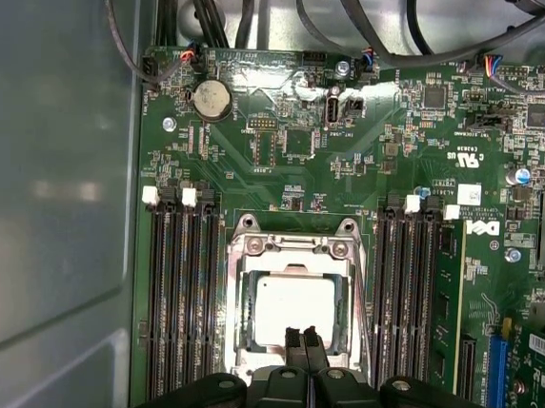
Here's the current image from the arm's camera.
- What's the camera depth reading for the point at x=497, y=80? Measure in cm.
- 19.3 cm.
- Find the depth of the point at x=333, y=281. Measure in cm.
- 20.5 cm.
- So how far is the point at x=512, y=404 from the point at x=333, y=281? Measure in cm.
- 11.3 cm.
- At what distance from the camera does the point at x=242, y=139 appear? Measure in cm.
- 21.4 cm.
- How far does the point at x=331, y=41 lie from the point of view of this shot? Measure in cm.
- 22.4 cm.
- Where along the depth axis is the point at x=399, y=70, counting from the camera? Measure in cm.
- 21.2 cm.
